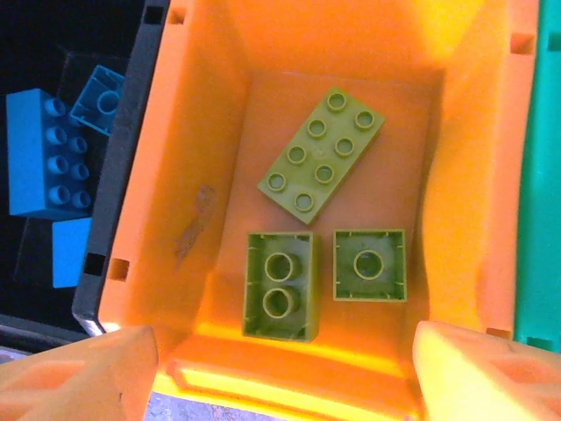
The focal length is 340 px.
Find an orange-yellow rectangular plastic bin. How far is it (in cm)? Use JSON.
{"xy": [246, 66], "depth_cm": 17.8}
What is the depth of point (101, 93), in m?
0.186
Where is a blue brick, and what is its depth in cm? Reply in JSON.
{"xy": [47, 171], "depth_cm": 17.2}
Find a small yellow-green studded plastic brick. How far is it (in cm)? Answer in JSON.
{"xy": [331, 139], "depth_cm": 16.5}
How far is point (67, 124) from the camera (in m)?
0.188
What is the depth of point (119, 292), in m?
0.108
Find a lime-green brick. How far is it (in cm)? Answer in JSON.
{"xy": [281, 302], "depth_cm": 15.7}
